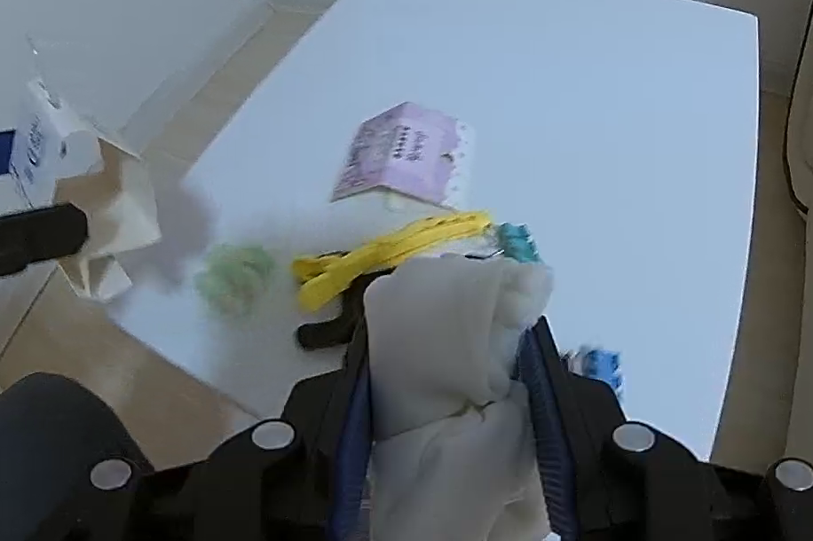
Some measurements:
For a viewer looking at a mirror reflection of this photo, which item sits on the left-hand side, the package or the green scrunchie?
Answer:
The green scrunchie.
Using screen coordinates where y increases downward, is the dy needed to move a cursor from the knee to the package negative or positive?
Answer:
Negative.
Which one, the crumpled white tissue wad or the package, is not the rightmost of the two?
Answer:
The package.
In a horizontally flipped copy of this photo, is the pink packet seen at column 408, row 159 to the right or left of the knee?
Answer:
Left.
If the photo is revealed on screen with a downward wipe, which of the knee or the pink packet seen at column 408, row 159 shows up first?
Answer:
The pink packet.
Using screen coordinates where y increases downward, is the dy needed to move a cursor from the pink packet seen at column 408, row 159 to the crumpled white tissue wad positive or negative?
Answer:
Positive.
